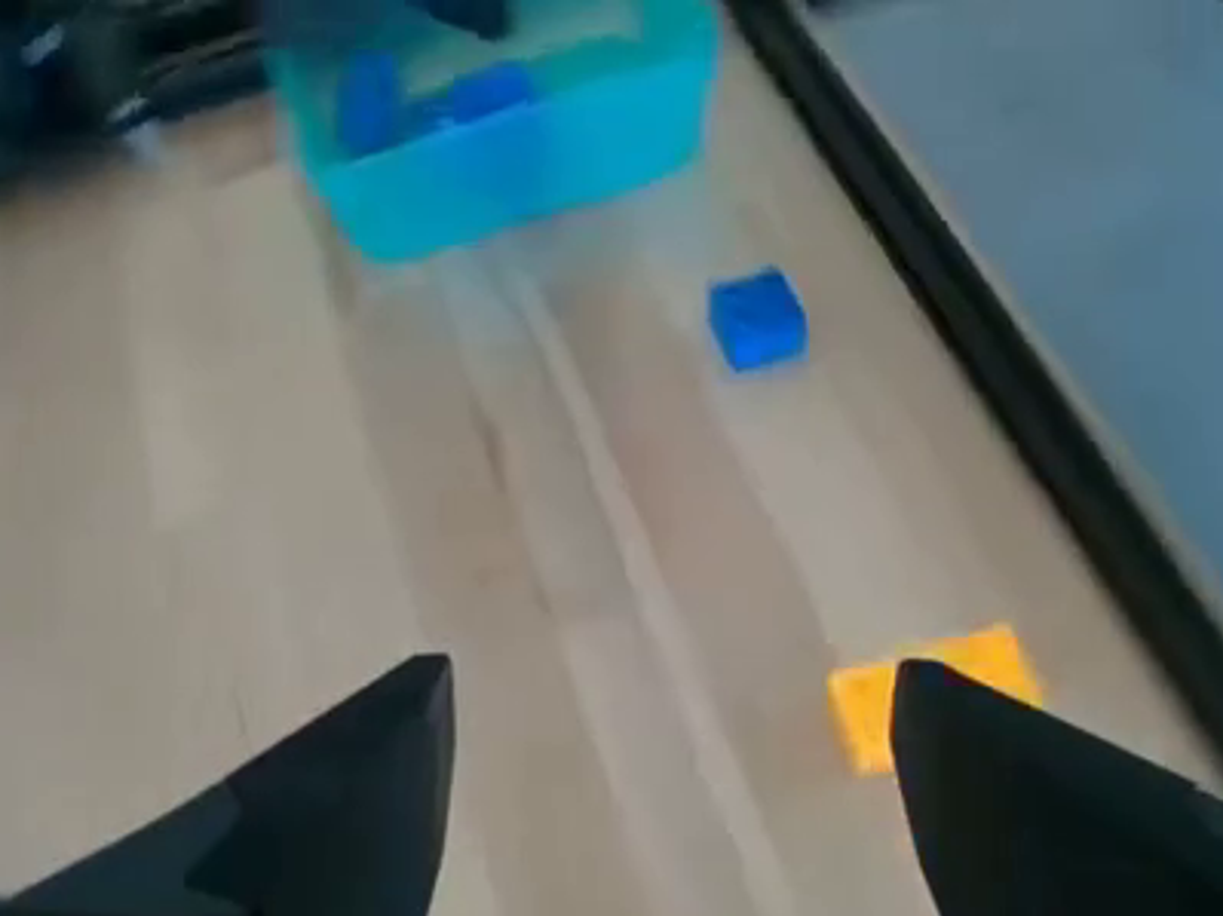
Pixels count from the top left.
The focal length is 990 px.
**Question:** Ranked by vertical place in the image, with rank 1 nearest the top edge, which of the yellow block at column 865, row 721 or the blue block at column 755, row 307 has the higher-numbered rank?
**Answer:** the yellow block

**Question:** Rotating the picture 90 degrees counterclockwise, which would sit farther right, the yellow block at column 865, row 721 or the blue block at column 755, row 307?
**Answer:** the yellow block

